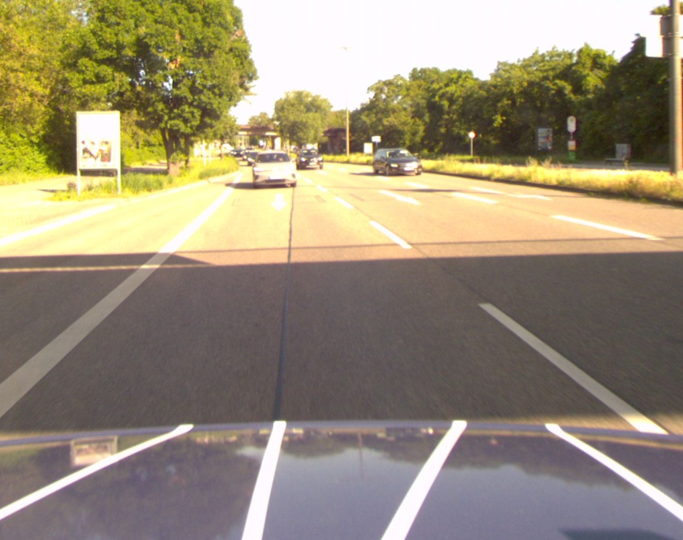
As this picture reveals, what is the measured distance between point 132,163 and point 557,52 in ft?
145

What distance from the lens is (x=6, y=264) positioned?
26.7 feet

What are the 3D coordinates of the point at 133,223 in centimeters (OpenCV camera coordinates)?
(-516, -109, 1262)

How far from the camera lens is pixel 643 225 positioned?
34.2 feet

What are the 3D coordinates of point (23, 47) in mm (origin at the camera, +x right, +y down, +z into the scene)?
(-14303, -9703, 20852)

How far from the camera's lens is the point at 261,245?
9414mm

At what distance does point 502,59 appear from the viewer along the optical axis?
60903 millimetres

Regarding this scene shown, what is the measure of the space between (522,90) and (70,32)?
45142 mm

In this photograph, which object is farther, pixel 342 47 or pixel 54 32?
pixel 342 47

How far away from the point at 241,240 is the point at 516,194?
32.2 feet

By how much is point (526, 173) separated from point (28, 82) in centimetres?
2255

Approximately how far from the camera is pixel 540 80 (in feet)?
182

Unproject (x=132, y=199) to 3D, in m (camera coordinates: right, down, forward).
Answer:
(-7.04, -2.27, 16.97)

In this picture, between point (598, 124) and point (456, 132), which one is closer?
point (598, 124)

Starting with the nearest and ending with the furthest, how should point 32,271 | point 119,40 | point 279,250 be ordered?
1. point 32,271
2. point 279,250
3. point 119,40

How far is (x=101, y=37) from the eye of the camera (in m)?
22.6

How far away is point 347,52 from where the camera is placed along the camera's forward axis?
52.0 m

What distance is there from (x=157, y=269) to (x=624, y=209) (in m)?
10.4

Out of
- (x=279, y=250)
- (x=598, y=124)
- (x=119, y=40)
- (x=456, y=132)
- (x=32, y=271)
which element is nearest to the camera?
(x=32, y=271)

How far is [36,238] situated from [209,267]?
16.4 feet

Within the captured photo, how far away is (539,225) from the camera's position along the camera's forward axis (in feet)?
35.0

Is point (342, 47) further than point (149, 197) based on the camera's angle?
Yes

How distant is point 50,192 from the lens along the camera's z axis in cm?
1977
